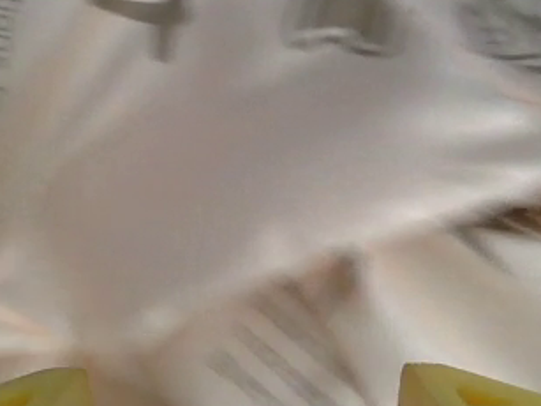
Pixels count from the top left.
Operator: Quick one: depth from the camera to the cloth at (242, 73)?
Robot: Estimated at 12.7 cm.
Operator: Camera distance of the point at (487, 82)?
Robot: That's 12.8 cm.
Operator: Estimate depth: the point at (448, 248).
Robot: 13.5 cm, roughly.
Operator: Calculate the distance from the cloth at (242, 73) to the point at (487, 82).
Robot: They're about 4.5 cm apart.
